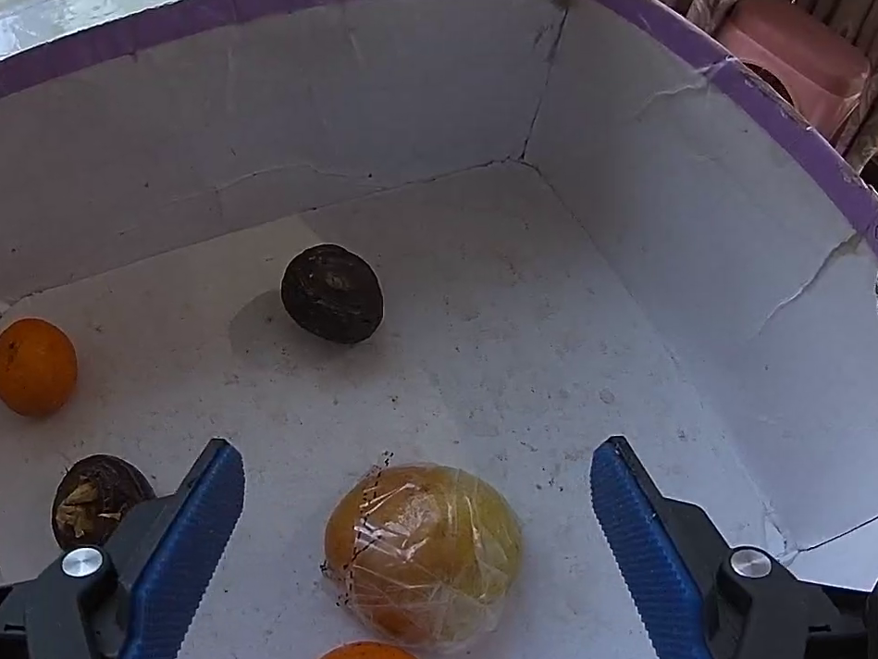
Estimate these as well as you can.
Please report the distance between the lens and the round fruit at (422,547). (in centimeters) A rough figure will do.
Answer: It's about 15 cm away.
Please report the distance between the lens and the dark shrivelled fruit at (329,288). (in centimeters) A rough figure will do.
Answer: It's about 21 cm away.
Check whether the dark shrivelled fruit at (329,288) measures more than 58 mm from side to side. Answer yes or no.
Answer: No.
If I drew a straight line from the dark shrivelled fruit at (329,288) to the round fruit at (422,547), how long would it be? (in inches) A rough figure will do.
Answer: Around 4 in, point to point.
